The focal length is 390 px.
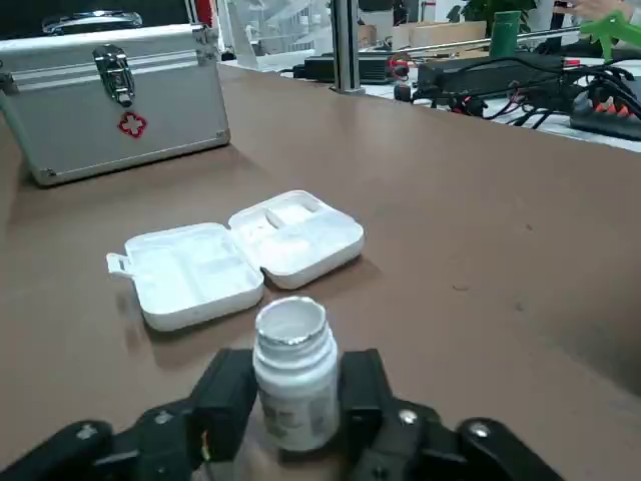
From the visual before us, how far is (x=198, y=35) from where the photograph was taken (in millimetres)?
481

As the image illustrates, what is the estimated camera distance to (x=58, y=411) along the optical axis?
193 millimetres

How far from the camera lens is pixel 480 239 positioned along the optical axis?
297 mm

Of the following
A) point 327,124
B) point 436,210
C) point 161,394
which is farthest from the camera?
point 327,124

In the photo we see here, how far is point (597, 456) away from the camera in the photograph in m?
0.154

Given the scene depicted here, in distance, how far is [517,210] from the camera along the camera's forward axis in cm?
33.2

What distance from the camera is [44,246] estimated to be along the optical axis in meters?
0.345

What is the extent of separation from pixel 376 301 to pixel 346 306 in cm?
1.9

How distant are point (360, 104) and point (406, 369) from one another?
0.620 m

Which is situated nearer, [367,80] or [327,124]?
[327,124]

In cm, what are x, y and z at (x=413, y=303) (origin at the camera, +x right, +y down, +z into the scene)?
(5.6, 3.6, 24.2)

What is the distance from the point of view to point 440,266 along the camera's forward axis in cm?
27.3

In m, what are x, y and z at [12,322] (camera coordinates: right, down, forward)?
(-0.207, 0.052, 0.256)

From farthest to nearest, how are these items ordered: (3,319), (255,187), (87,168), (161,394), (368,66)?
(368,66)
(87,168)
(255,187)
(3,319)
(161,394)

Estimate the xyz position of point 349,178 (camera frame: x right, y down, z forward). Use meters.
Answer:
(0.028, -0.072, 0.423)

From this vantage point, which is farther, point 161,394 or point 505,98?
point 505,98

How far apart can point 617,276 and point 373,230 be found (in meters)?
0.169

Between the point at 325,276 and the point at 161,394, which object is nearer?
the point at 161,394

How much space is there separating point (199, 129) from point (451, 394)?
0.474 metres

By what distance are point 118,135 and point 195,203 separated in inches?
6.93

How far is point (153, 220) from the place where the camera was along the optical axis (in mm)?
372

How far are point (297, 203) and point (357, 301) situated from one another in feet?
0.406

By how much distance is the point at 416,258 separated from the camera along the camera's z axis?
0.284 meters
